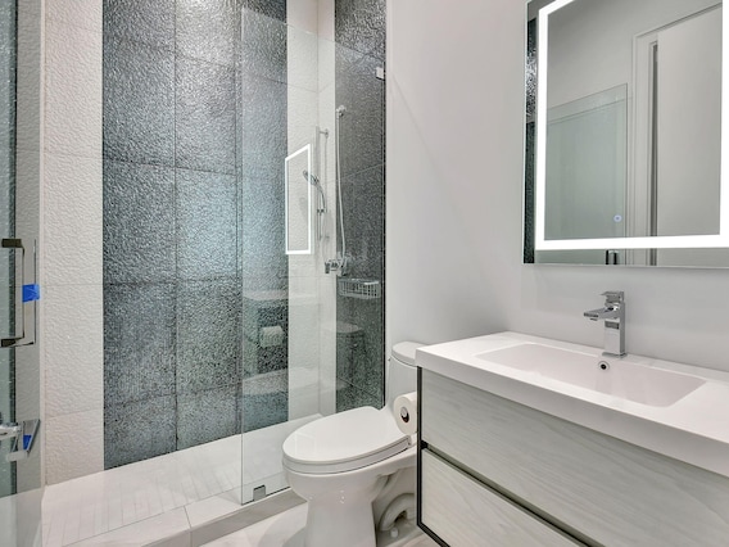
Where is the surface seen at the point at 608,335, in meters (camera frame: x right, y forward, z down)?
(0.64, 0.99, 0.16)

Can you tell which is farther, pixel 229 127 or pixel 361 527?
pixel 229 127

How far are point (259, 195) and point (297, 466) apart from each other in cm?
115

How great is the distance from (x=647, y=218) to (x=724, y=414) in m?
0.55

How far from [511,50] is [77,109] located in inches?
73.7

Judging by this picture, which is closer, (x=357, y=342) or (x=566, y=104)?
(x=566, y=104)

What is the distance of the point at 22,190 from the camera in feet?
3.60

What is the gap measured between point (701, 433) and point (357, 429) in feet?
3.82

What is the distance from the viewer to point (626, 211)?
1.03 metres

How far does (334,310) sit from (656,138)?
1456 millimetres

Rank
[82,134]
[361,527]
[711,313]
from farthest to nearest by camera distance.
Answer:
[82,134] > [361,527] > [711,313]

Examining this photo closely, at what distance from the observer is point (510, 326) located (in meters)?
1.32

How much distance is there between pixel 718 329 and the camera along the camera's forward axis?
855 mm

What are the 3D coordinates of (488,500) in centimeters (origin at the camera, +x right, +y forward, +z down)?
(28, 86, 51)

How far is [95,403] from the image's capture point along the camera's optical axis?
6.09 ft

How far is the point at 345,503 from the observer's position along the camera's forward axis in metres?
1.37

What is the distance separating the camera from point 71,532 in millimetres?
1506

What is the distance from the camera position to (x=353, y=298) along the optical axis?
1995 mm

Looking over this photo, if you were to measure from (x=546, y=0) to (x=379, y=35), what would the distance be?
104cm

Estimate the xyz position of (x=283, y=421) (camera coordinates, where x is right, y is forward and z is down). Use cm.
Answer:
(-38, 184, 70)

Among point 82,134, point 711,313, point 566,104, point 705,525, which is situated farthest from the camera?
point 82,134

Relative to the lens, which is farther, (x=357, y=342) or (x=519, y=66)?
(x=357, y=342)

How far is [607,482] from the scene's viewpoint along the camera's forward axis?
65 centimetres
